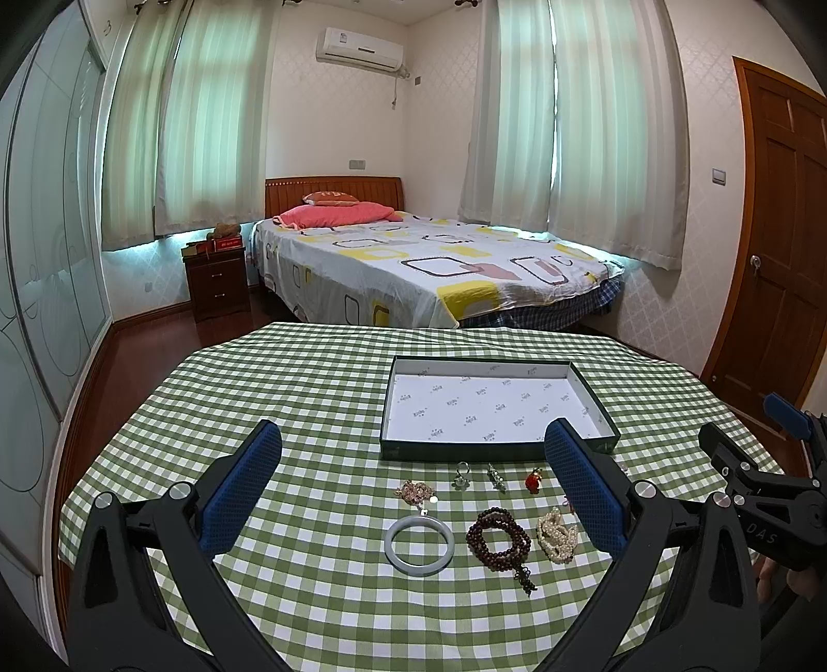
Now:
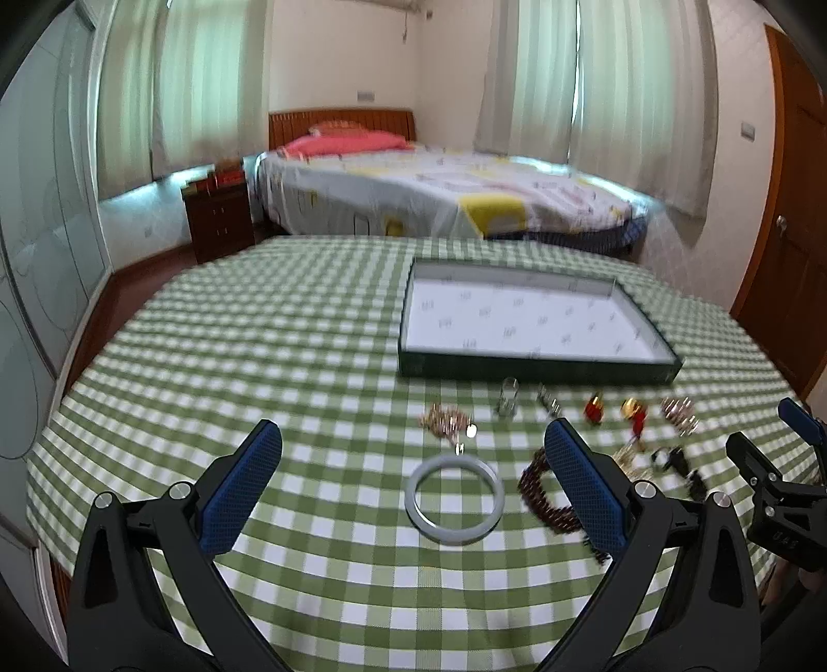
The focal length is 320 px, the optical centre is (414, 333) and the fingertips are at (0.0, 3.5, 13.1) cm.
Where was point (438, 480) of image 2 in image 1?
[408, 533]
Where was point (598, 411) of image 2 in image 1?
[536, 481]
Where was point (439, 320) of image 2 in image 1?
[414, 411]
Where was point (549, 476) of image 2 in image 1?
[490, 530]
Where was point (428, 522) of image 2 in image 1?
[400, 561]
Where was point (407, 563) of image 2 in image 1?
[385, 587]
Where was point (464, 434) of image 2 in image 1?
[428, 501]
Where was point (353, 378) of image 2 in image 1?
[346, 459]
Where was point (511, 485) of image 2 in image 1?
[461, 537]
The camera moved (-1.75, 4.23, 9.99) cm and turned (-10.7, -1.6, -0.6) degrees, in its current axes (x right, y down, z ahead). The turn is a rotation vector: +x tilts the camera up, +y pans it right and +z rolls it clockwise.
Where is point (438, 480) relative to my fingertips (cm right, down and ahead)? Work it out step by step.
In image 1: (408, 533)
Lens distortion: too large to triangulate
Estimated depth ≈ 21.2 cm
Right of the camera ≈ 1.7 cm
Down from the camera ≈ 10.5 cm
From the fingertips = (right, down, depth) − fingertips = (1.7, 10.5, 21.2) − (0.0, 3.5, 13.1) = (1.7, 7.0, 8.1) cm
Is that point where the fingertips would close? no
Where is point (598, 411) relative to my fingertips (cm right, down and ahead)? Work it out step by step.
In image 1: (536, 481)
Lens distortion: too large to triangulate
Estimated depth ≈ 24.9 cm
Right of the camera ≈ 16.7 cm
Down from the camera ≈ 7.0 cm
From the fingertips = (right, down, depth) − fingertips = (16.7, 7.0, 24.9) − (0.0, 3.5, 13.1) = (16.7, 3.5, 11.8) cm
Is that point where the fingertips would close? no
